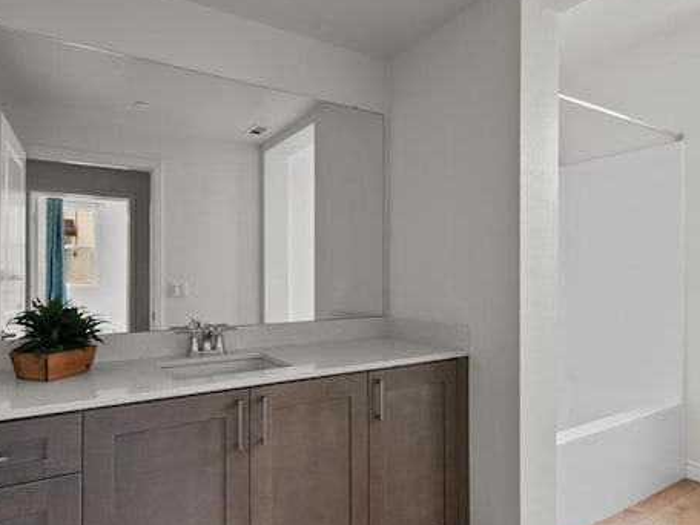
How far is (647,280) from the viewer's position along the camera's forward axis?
2861mm

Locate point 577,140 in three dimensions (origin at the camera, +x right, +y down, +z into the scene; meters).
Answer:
(1.49, -0.80, 3.21)

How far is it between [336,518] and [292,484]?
0.23 metres

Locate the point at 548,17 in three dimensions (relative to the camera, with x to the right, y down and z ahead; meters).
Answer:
(0.76, -0.93, 1.88)

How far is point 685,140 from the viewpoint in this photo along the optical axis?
2.75 metres

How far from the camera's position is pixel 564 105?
326cm

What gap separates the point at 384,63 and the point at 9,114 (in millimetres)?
1703

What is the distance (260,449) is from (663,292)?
252 centimetres

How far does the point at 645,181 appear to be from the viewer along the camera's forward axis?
2884 mm

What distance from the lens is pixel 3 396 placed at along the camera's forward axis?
1.22 m

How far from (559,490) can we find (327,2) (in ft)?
7.46

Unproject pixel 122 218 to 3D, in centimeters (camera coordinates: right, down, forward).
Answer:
(-90, -17, 185)

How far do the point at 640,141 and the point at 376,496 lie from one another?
100 inches

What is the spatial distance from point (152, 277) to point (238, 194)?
0.53 m

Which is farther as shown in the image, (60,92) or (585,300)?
(585,300)

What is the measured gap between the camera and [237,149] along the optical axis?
2.14 m

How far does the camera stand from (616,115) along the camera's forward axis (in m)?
2.56

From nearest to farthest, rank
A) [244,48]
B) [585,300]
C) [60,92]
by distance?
[60,92] → [244,48] → [585,300]

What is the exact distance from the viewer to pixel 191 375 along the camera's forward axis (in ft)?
5.94

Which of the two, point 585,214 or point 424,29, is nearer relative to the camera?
point 424,29

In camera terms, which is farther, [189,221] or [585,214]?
[585,214]

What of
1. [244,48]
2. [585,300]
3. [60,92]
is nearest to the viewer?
[60,92]

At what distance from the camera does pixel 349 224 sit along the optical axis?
2.43 meters
